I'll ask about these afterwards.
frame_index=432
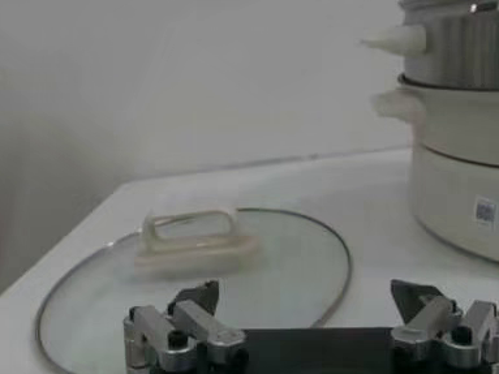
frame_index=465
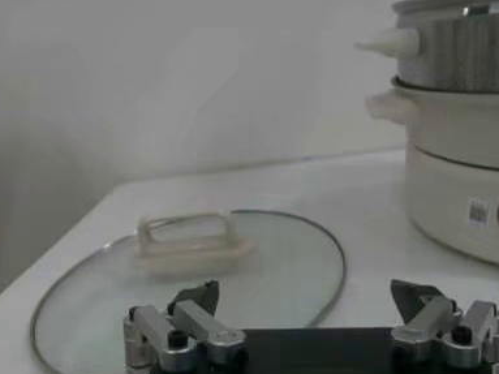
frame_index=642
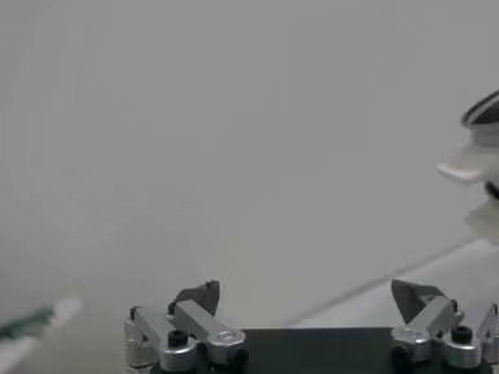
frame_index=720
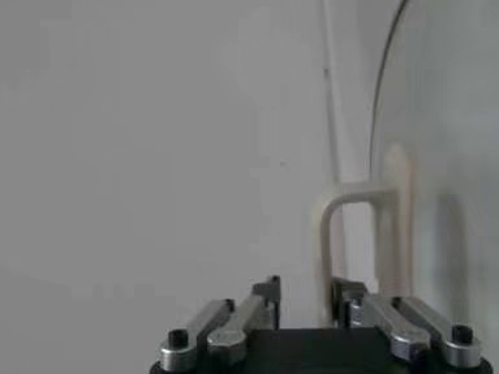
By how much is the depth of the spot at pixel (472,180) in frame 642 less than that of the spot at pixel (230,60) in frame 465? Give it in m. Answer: 0.350 meters
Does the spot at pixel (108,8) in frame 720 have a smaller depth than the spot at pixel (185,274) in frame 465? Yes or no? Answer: No
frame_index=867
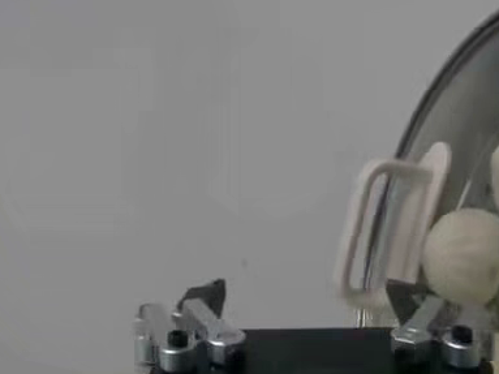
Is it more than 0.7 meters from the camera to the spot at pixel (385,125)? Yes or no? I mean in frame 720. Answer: No
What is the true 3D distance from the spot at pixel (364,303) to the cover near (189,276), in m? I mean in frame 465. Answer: Approx. 0.171 meters
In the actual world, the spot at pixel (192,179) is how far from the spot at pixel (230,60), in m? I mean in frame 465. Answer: Approx. 0.201 meters
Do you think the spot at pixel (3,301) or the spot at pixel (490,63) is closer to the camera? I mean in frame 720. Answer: The spot at pixel (490,63)
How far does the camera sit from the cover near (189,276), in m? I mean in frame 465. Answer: Approx. 0.419 meters
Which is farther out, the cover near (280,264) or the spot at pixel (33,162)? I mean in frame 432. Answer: The spot at pixel (33,162)
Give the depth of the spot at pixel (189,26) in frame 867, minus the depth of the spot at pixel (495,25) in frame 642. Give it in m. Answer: -0.078 meters
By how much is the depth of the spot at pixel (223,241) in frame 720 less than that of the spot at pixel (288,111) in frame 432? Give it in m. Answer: 0.137 meters
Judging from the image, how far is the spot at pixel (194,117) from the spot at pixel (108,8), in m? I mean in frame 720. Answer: Approx. 0.162 meters
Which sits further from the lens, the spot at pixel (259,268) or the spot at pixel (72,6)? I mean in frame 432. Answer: The spot at pixel (72,6)
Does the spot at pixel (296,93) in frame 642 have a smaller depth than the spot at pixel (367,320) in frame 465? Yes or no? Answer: No
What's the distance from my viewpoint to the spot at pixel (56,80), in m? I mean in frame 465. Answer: Approx. 0.724 meters
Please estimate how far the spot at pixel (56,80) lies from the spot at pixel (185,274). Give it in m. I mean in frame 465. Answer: Approx. 0.469 meters
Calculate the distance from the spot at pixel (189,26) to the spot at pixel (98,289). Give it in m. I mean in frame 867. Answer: Approx. 0.341 meters
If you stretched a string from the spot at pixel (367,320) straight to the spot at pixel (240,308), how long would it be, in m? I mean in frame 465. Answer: Approx. 0.105 meters
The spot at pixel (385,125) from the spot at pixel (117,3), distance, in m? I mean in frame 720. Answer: Approx. 0.377 meters
